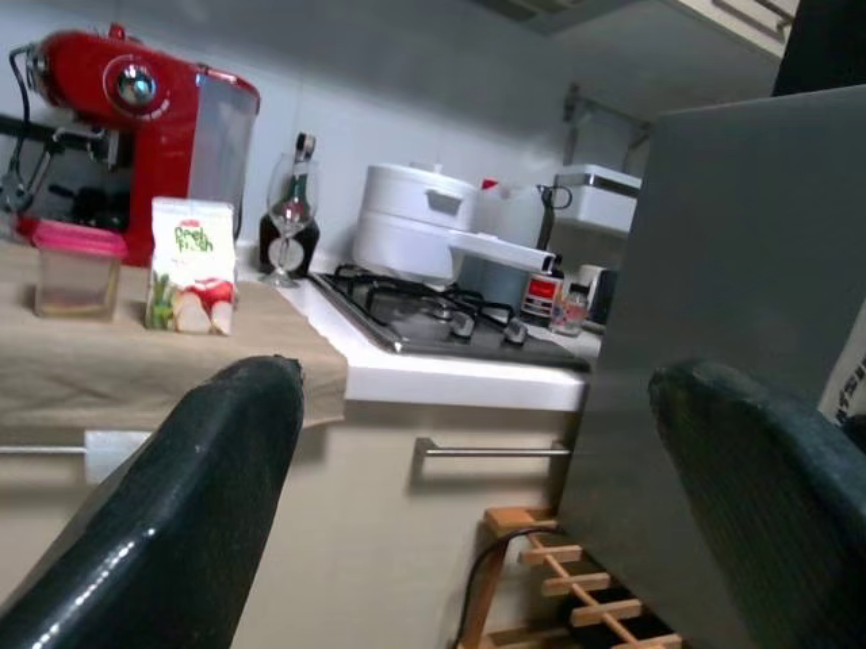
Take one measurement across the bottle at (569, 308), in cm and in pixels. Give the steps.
Physical size ≈ 6.1 cm
Opposite edges: (554, 304), (586, 314)
Size in the image = sqrt((586 - 554)^2 + (314 - 304)^2) = 34 px
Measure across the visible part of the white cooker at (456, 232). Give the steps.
Physical size ≈ 15.9 cm
Opposite edges: (447, 283), (466, 183)
Size in the image = sqrt((466 - 447)^2 + (283 - 183)^2) = 102 px
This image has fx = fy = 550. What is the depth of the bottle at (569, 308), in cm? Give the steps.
Distance = focal length * physical size / size in the image = 550 * 6.1 / 34 = 98.7 cm
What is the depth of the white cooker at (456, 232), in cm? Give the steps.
Distance = focal length * physical size / size in the image = 550 * 15.9 / 102 = 85.7 cm
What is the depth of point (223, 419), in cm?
6.9
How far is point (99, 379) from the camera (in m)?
0.420
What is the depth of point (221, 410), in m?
0.071
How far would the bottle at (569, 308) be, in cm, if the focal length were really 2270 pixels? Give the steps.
Distance = focal length * physical size / size in the image = 2270 * 6.1 / 34 = 407.3 cm
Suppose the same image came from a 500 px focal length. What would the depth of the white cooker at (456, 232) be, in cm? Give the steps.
Distance = focal length * physical size / size in the image = 500 * 15.9 / 102 = 77.9 cm
